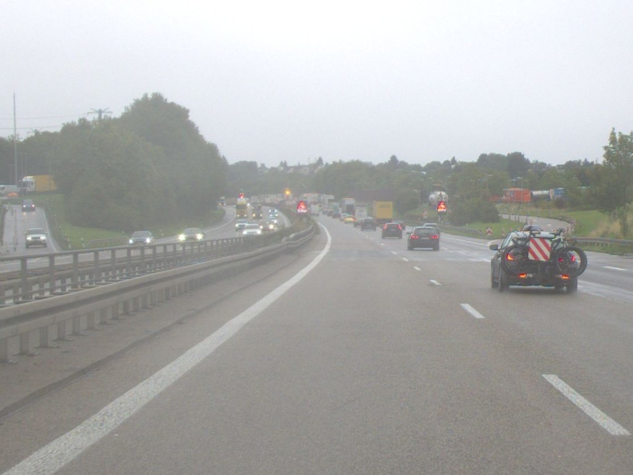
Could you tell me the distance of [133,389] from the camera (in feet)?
63.1

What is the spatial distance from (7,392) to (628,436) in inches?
233

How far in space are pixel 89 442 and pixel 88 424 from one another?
1342 millimetres

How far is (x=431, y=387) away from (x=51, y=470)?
7405mm

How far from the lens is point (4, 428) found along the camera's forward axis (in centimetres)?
1500

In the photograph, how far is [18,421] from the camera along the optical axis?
1560 cm

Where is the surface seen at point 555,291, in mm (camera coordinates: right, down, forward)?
(5338, 1196, 43611)

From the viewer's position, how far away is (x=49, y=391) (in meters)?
18.2

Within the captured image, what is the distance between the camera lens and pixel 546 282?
142ft

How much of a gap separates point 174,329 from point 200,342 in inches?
71.7

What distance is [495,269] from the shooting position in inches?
1724

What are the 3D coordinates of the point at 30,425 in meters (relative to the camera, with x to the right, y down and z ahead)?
(-2.26, 1.47, 15.58)

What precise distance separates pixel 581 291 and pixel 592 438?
95.2ft

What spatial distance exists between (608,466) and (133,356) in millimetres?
11018

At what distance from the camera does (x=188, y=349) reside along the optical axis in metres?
25.8

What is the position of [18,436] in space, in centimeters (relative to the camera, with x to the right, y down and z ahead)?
(-226, 150, 1497)

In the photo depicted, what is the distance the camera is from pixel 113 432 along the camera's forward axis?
50.1ft

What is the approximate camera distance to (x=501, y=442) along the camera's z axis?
1457 cm
